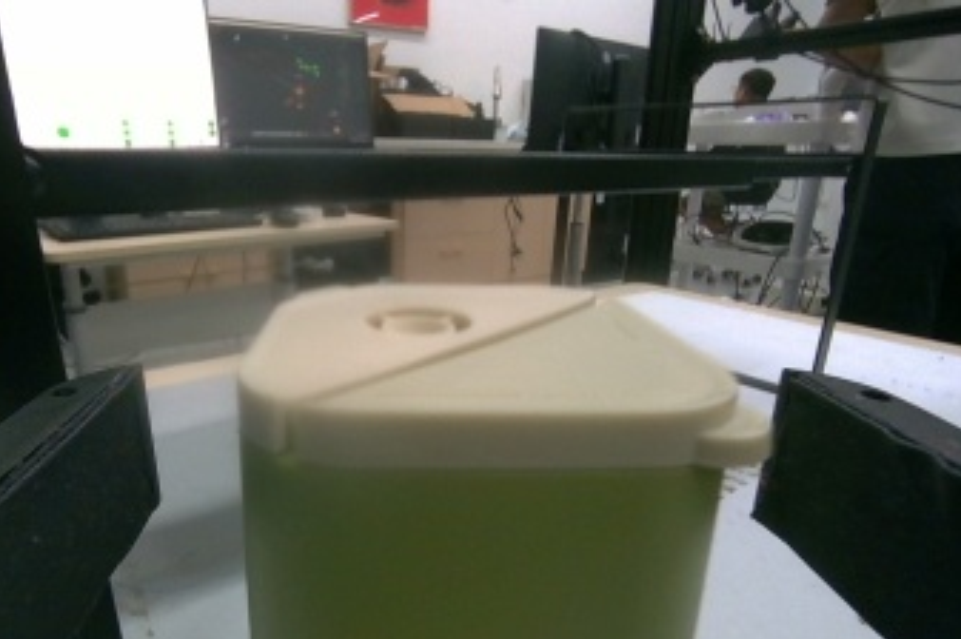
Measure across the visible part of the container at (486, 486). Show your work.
Real span ≈ 5.4 cm
Opposite edges: (243, 484), (720, 484)
Span in the image = 720 - 243 = 477 px
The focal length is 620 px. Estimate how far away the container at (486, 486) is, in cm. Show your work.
Depth = focal length * real span / span in the image = 620 * 5.4 / 477 = 7.0 cm
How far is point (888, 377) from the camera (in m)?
0.428
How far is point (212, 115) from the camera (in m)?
1.471
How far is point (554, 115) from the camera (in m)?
1.899
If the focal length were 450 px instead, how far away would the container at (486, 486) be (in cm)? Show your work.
Depth = focal length * real span / span in the image = 450 * 5.4 / 477 = 5.1 cm
